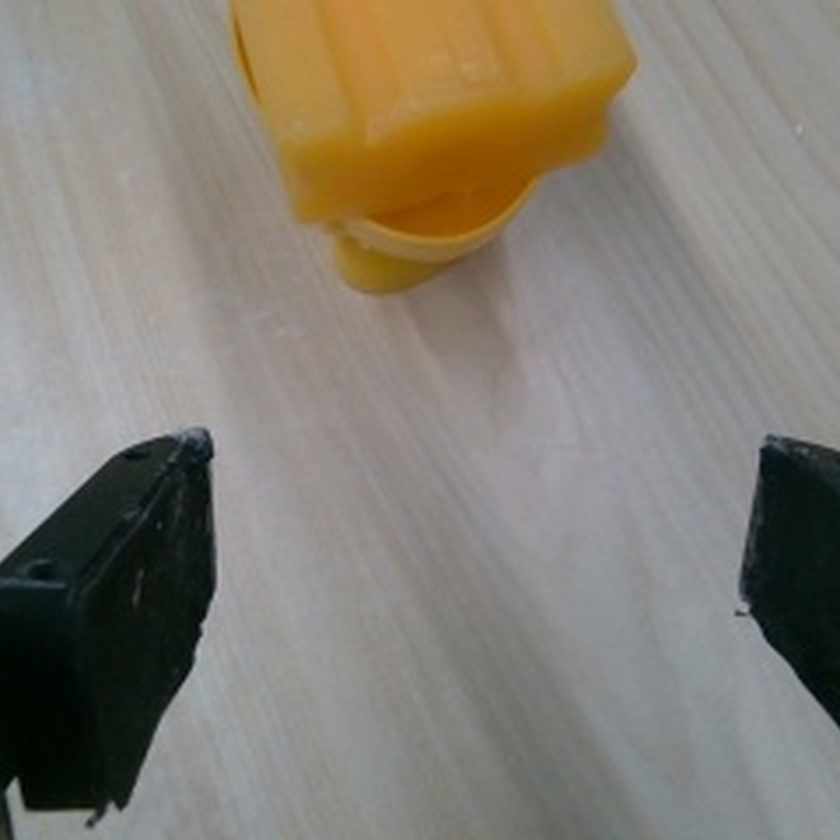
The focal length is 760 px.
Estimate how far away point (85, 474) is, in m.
0.21
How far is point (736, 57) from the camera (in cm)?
24.9
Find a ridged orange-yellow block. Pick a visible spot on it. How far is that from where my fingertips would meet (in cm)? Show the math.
Where the fingertips would meet: pixel (464, 463), depth ~ 11.2 cm
Ridged orange-yellow block: pixel (428, 96), depth ~ 14.2 cm
Ahead = object depth - fingertip depth = 14.2 - 11.2 = 3.0 cm
Right of the fingertips ~ -0.4 cm
Down from the fingertips ~ -6.7 cm
Distance = sqrt(ahead**2 + right**2 + down**2) = sqrt(3.0**2 + (-0.4)**2 + (-6.7)**2) = 7.4 cm
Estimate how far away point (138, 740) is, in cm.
7.5
